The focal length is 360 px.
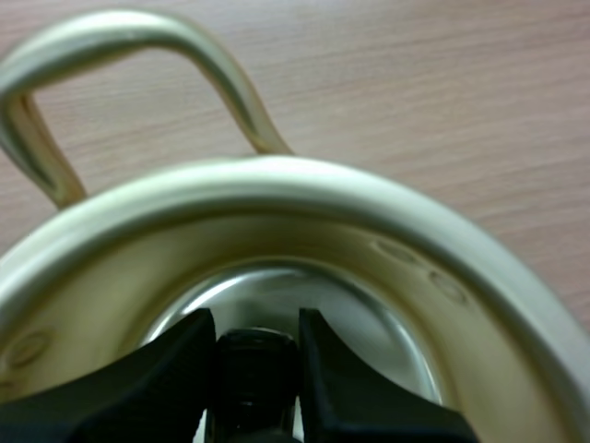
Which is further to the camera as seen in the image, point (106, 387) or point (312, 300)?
point (312, 300)

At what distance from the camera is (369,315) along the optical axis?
0.463 feet

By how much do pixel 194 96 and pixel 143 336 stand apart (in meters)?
0.105

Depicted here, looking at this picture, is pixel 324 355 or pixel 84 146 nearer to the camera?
pixel 324 355

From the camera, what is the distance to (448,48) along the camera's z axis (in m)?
0.154

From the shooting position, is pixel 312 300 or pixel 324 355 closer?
pixel 324 355

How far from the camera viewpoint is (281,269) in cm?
14.5

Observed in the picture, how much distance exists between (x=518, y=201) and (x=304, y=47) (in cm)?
11.2

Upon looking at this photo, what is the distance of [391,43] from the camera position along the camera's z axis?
155mm

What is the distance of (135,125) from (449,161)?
0.451ft

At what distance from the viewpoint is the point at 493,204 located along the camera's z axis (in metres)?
0.145

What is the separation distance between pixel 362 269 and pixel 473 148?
2.73 inches

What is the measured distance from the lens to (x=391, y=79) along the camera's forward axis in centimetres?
15.3

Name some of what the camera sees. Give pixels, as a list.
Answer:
- pot (305, 181)

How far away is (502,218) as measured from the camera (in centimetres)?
14.4

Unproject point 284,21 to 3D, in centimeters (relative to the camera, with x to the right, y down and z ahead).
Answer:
(-0.6, -9.2, 16.1)

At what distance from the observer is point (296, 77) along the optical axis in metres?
0.157

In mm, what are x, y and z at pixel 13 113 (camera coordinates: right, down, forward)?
(-129, -51, 161)
